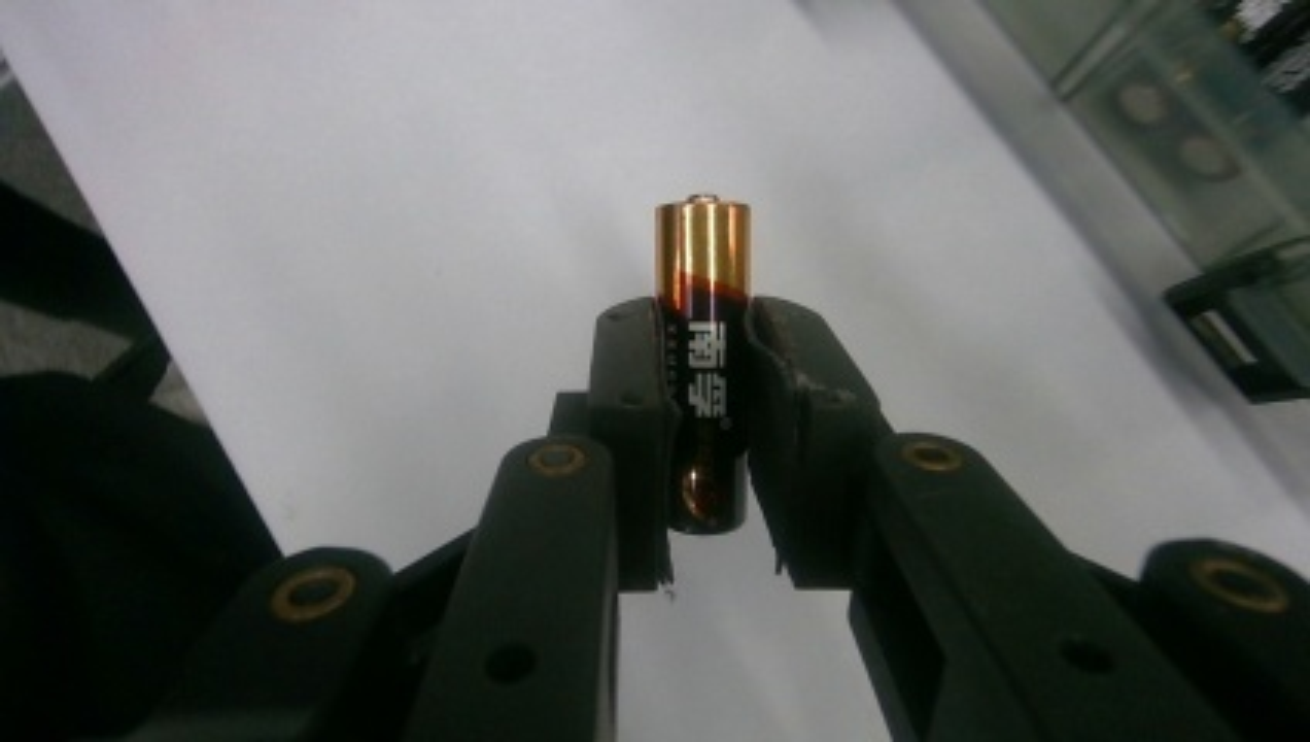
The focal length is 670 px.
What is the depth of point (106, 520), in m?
0.259
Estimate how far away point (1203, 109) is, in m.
0.107
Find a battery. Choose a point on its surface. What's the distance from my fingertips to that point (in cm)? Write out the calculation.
Where the fingertips would meet: pixel (707, 409), depth ≈ 11.2 cm
Battery: pixel (702, 224), depth ≈ 8.8 cm
Forward = object depth - fingertip depth = 8.8 - 11.2 = -2.4 cm
Right of the fingertips ≈ -0.2 cm
Down from the fingertips ≈ -2.6 cm
Total distance = √(forward² + right² + down²) = √((-2.4)² + (-0.2)² + (-2.6)²) = 3.5 cm
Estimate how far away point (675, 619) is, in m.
0.146
